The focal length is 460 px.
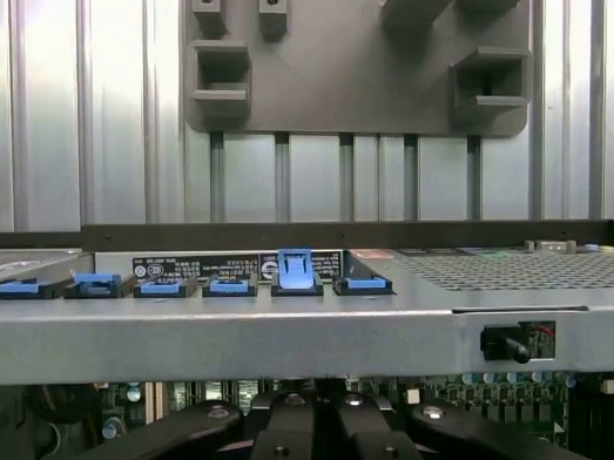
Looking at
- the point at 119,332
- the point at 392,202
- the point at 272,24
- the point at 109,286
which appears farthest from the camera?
the point at 392,202

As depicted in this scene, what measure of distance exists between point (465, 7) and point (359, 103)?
0.286ft

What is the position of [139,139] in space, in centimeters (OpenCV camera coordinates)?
(-10.1, -5.5, 27.3)

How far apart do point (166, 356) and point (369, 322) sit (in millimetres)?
51

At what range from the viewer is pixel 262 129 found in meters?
0.275

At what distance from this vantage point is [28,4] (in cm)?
26.4

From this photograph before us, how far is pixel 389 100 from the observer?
27.9cm

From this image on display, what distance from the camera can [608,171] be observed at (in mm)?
297

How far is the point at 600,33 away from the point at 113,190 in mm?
320

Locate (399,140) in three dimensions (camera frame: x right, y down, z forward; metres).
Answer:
(0.057, -0.056, 0.286)

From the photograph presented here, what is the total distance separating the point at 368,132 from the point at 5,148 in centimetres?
21.8

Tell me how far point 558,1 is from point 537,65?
0.042 m

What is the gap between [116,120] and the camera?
0.891 ft

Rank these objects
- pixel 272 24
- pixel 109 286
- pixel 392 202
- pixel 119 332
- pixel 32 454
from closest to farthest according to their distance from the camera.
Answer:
pixel 119 332
pixel 109 286
pixel 32 454
pixel 272 24
pixel 392 202

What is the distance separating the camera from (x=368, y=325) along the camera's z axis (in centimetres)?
11.7

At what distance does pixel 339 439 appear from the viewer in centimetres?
10.1

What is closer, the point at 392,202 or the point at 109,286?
the point at 109,286

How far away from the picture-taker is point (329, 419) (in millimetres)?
112

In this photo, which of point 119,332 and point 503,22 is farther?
point 503,22

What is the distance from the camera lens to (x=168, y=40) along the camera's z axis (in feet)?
0.891

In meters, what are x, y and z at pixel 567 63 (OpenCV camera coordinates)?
(0.165, -0.105, 0.292)

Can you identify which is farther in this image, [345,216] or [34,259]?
[345,216]

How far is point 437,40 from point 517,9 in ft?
0.178
